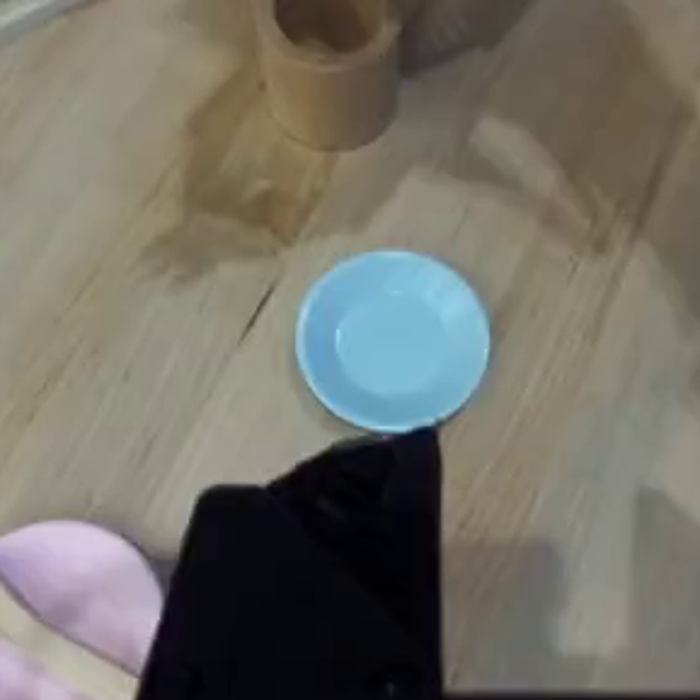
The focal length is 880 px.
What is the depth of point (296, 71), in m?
0.350
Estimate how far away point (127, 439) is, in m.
0.347
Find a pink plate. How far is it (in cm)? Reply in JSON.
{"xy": [71, 567], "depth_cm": 32.2}
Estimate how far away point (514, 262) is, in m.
0.390
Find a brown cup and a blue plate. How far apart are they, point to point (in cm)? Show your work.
Brown cup: pixel (330, 25), depth: about 38.2 cm
Blue plate: pixel (393, 318), depth: about 37.2 cm
Difference in the image plane: about 13.1 cm
Depth difference = 38.2 - 37.2 = 1.0 cm
Total distance = sqrt(difference in the image plane^2 + depth difference^2) = sqrt(13.1^2 + 1.0^2) = 13.1 cm
